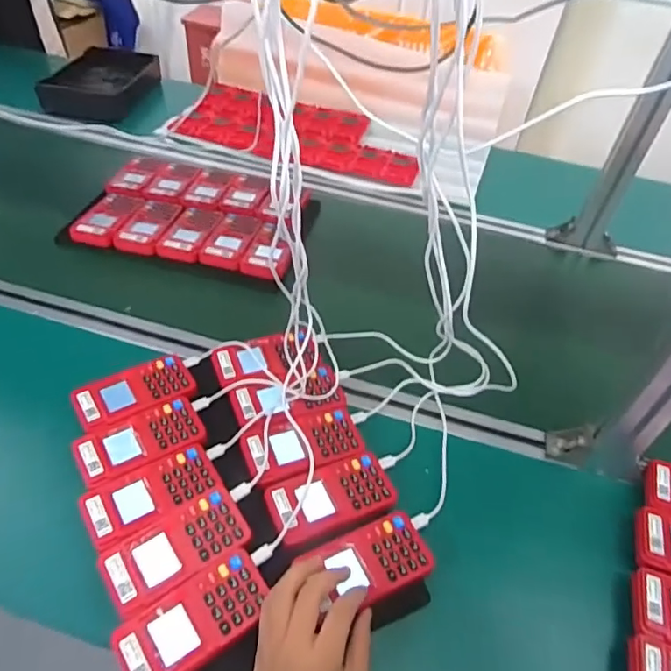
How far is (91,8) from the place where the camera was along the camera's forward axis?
7.118 feet

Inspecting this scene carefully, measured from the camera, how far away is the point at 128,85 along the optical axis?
1.107 m

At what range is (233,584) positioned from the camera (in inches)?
17.22

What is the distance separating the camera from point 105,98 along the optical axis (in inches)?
41.79

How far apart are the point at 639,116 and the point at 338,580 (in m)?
0.733

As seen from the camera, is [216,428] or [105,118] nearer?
[216,428]

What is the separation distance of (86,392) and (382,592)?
0.357m

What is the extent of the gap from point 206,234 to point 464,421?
45.2 centimetres

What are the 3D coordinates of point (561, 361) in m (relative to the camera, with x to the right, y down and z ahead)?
(0.413, 0.047, 0.971)

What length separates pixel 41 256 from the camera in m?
0.781

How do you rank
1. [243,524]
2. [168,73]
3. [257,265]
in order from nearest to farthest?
[243,524] → [257,265] → [168,73]

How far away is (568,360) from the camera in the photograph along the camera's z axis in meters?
0.966

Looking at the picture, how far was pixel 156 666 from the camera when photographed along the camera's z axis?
1.291 feet

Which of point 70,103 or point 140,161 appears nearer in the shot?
point 140,161

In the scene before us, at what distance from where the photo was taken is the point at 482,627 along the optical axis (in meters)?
0.784

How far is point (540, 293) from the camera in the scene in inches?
37.92

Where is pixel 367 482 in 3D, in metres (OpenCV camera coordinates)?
(0.031, 0.144, 0.522)

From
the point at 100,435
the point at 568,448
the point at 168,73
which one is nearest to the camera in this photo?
the point at 100,435

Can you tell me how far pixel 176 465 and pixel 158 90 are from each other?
3.408ft

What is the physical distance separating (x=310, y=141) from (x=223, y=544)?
81.6 centimetres

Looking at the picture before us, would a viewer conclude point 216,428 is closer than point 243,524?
No

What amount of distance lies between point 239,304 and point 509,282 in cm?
49.4

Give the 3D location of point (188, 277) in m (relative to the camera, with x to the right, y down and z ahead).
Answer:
(-0.231, -0.092, 0.839)
